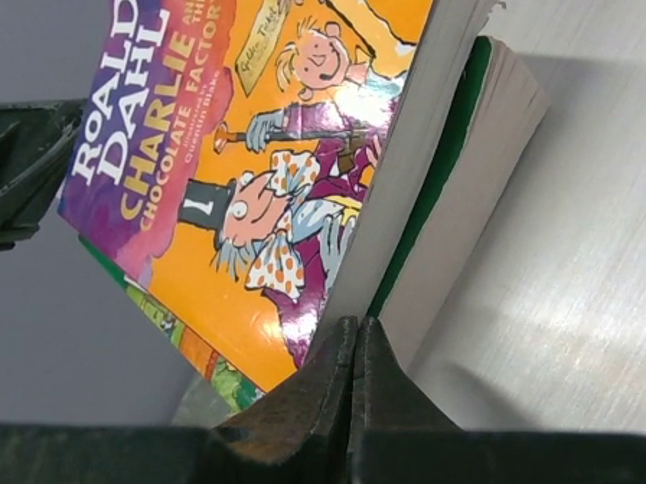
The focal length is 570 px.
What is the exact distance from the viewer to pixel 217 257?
18.0cm

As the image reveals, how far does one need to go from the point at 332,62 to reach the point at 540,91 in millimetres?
60

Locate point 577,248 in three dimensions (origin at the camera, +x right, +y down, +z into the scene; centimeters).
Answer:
(6.8, 0.2, 14.5)

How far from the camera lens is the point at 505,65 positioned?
0.487 ft

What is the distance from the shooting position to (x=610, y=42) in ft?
0.52

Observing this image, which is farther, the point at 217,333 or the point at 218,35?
the point at 218,35

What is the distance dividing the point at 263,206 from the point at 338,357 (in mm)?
69

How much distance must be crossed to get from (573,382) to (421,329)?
0.05 m

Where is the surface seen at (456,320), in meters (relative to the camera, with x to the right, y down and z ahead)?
(0.039, 0.023, 0.163)

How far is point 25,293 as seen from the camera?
0.68 m

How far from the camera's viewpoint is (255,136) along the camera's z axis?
17.6 centimetres

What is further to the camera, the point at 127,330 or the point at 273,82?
the point at 127,330

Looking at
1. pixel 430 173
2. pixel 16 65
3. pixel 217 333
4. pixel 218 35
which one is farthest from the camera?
pixel 16 65

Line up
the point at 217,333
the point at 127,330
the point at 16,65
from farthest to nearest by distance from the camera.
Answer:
the point at 127,330
the point at 16,65
the point at 217,333

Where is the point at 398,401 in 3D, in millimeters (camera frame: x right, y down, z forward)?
(12, 25, 88)

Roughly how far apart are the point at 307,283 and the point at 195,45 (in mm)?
112

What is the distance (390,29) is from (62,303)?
668mm

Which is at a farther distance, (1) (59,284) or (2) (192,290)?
(1) (59,284)

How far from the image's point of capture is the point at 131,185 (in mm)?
232

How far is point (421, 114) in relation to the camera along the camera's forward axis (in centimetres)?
14.2

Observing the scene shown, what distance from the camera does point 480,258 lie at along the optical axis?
0.541 feet

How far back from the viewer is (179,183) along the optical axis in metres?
0.20

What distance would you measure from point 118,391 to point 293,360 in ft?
2.33
